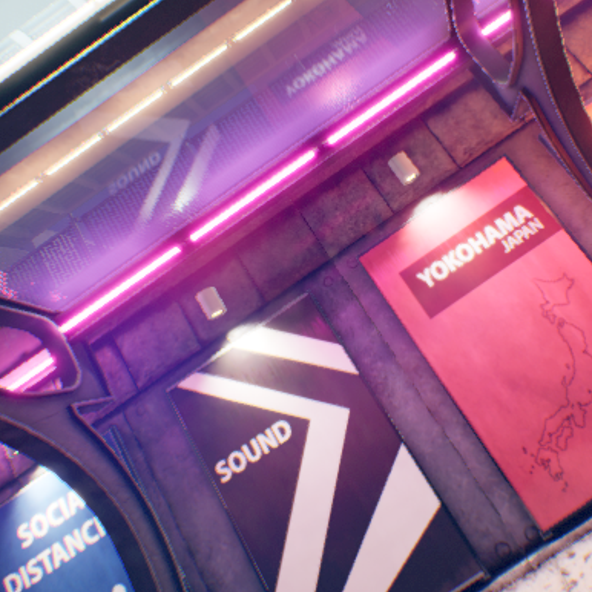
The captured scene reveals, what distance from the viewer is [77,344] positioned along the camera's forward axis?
769 centimetres

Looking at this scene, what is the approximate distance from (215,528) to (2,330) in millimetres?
4901

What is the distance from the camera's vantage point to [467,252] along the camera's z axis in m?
6.83

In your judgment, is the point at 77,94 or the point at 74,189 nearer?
the point at 77,94

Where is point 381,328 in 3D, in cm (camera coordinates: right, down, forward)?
(128, 45, 727)

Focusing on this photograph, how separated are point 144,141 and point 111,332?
544 inches

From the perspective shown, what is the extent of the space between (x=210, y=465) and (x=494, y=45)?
7.19 metres

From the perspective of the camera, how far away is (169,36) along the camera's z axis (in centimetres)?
1422

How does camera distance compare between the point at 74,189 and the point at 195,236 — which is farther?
the point at 74,189

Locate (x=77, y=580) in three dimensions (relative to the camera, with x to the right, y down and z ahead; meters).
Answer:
(-3.09, 4.03, 8.17)

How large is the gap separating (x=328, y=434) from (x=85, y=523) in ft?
12.9

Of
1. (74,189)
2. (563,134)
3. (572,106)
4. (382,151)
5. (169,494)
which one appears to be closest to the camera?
(572,106)

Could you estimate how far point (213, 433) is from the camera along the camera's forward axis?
7735mm

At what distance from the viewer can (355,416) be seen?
23.5ft

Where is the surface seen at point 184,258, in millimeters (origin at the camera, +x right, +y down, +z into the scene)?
(-1507, -569, 7028)

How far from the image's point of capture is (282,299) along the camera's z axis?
7721 mm

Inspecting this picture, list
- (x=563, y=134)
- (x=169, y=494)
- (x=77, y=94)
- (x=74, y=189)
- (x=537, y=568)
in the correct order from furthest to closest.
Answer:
(x=74, y=189) → (x=169, y=494) → (x=537, y=568) → (x=563, y=134) → (x=77, y=94)

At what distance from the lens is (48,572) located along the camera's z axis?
8317 mm

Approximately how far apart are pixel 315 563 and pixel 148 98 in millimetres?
13663

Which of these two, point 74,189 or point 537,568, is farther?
point 74,189

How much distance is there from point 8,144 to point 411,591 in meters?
6.93

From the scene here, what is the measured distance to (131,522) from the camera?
6576 millimetres

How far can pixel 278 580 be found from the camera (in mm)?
7319
